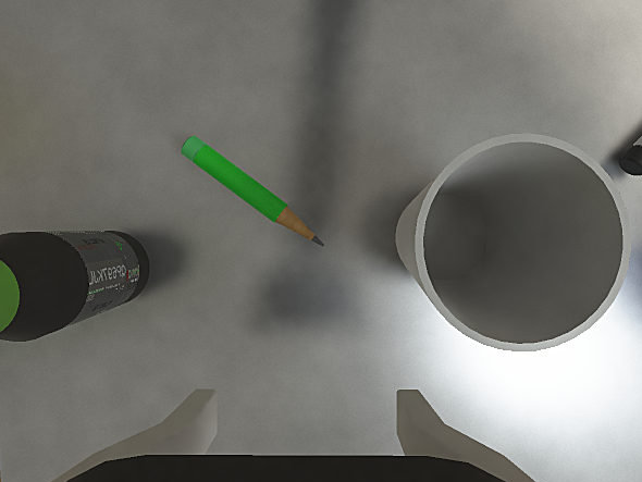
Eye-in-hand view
[request] Does the marker seen at (244, 186) sit beyond the 5 inches mark from the camera?
[reply] yes
[request] Check whether the distance from the camera to the bottle seen at (52, 281) exceeds 3.6 inches.
[reply] yes
[request] Distance, the marker seen at (244, 186) to the bottle seen at (52, 281)? In inches, please.
[reply] ~4.1 inches
[request] In three-dimensional space, how far apart are the cup seen at (518, 242) and the spot at pixel (78, 380)? In inches, please.
[reply] ~10.0 inches
